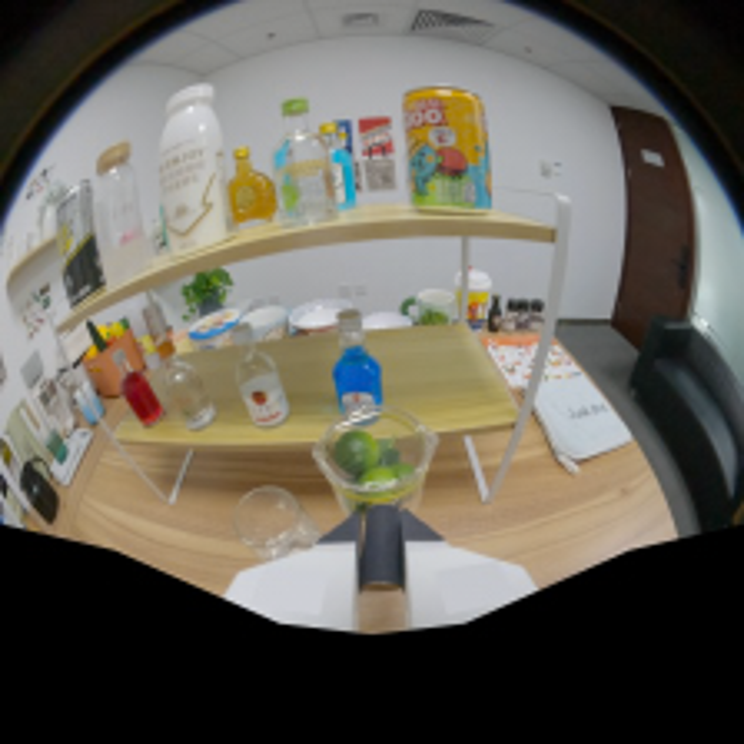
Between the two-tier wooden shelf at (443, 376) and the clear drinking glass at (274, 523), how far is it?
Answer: 236 millimetres
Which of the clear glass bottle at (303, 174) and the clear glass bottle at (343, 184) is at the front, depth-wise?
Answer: The clear glass bottle at (303, 174)
